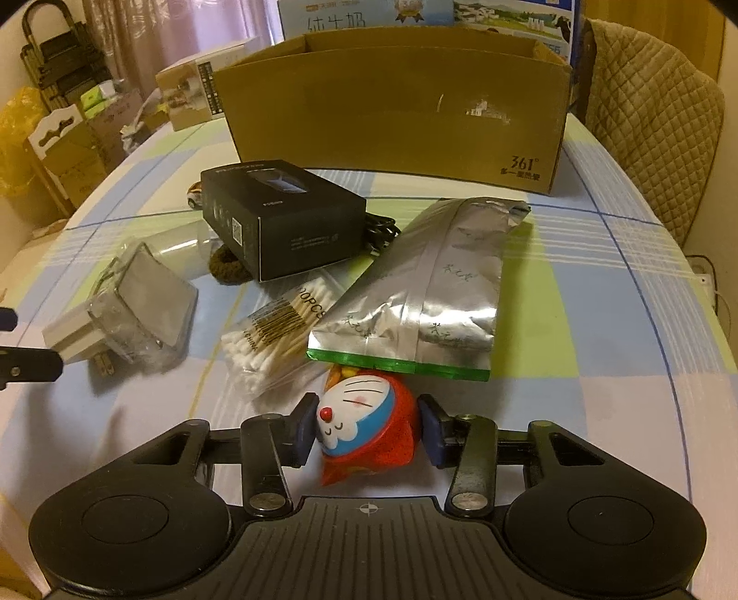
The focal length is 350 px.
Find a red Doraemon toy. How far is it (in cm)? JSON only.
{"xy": [367, 415], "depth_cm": 11.2}
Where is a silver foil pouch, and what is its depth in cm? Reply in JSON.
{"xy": [421, 311], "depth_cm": 14.0}
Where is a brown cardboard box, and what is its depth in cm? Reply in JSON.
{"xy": [457, 103], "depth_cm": 23.5}
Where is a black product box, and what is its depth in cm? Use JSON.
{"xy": [285, 221], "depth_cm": 18.8}
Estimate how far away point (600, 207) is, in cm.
26.6
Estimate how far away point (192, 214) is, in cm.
31.7
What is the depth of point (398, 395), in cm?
12.0
